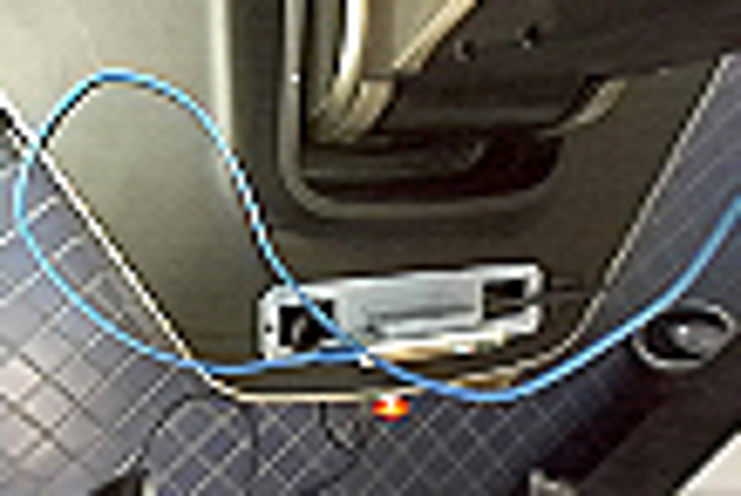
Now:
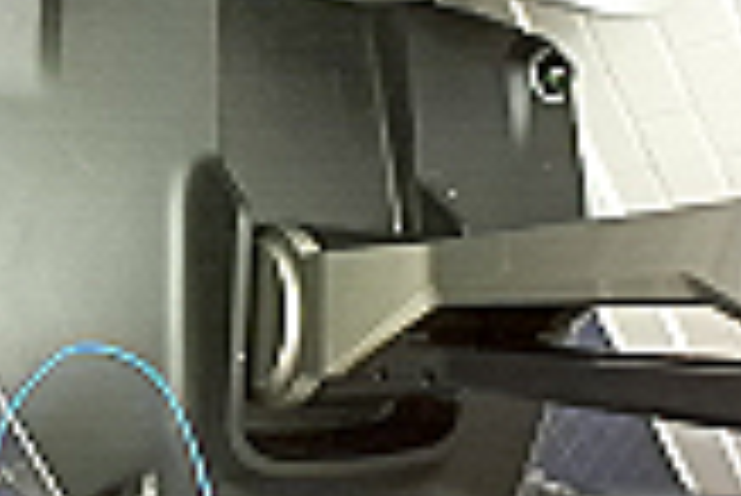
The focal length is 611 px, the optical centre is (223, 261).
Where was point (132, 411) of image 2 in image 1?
[174, 149]
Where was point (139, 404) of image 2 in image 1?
[180, 141]
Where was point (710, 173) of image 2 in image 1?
out of view
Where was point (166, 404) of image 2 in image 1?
[212, 141]
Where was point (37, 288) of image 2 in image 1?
[54, 6]
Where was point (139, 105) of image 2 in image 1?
out of view
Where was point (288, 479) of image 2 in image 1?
[353, 224]
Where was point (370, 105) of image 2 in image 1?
out of view
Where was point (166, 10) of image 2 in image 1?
out of view
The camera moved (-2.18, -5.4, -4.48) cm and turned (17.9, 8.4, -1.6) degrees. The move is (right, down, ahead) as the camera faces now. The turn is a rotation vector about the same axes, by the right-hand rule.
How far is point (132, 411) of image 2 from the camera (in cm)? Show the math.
Same point in image 1: (174, 149)
Lens distortion: small
Corrected for the turn = (174, 149) rotated by (-17.9, -8.4, 1.6) degrees = (83, 339)
Shift in y = 339 - 411 = -72 px
Pixels from centre = 339 - 261 = 78 px
Depth = (focal length * move down - pixels from centre * move ahead) / shift = (611 * (-5.4) - 78 * (-4.48)) / (-72) = (-3299.4 - (-349.44)) / (-72) = -2949.96 / (-72) = 41.0 cm
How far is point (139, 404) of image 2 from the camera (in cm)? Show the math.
Same point in image 1: (180, 141)
Lens distortion: small
Corrected for the turn = (180, 141) rotated by (-17.9, -8.4, 1.6) degrees = (90, 331)
Shift in y = 331 - 404 = -73 px
Pixels from centre = 331 - 261 = 70 px
Depth = (focal length * move down - pixels from centre * move ahead) / shift = (611 * (-5.4) - 70 * (-4.48)) / (-73) = (-3299.4 - (-313.6)) / (-73) = -2985.8 / (-73) = 40.9 cm
